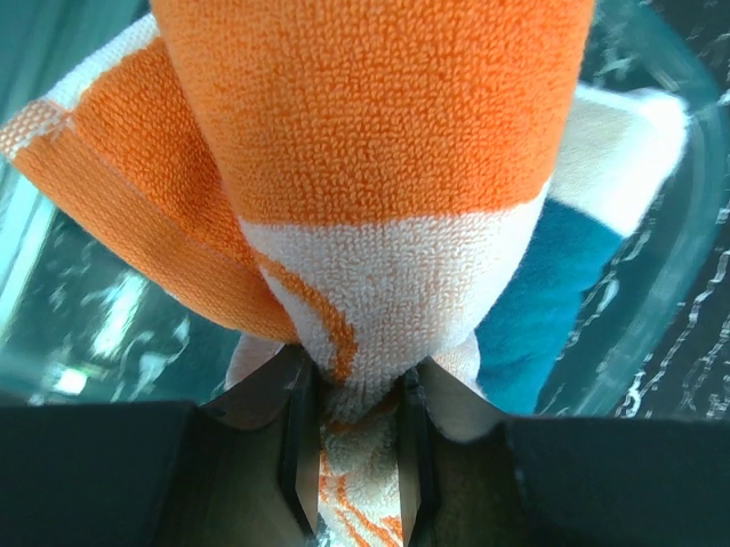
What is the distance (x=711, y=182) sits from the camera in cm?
32.5

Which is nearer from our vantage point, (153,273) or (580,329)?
(153,273)

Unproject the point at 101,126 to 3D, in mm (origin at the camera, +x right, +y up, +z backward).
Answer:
(-60, 33, -101)

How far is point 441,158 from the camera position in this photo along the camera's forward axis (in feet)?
0.28

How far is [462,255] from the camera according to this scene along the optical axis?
0.302 feet

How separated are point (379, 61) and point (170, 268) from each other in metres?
0.07

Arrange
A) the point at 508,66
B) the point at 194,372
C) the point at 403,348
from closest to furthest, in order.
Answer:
the point at 508,66 < the point at 403,348 < the point at 194,372

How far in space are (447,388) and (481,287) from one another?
0.077 ft

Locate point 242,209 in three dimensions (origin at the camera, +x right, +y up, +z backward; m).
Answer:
(-0.026, 0.014, -0.096)

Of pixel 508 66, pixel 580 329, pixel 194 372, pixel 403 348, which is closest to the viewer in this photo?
pixel 508 66

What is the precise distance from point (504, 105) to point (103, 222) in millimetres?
94

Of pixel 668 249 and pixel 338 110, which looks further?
pixel 668 249

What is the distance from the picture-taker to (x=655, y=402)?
37.7 centimetres

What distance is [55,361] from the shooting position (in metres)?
0.24

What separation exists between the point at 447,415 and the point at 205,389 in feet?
0.76

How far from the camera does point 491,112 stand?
0.268ft

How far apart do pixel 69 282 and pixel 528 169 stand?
241 millimetres

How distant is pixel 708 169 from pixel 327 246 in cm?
35.3

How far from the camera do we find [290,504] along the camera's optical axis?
6.8 centimetres

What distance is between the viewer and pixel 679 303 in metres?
0.35

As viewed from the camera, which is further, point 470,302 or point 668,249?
point 668,249

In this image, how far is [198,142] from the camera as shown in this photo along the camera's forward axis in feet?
0.35

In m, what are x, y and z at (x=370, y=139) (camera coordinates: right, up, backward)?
(0.001, 0.024, -0.082)
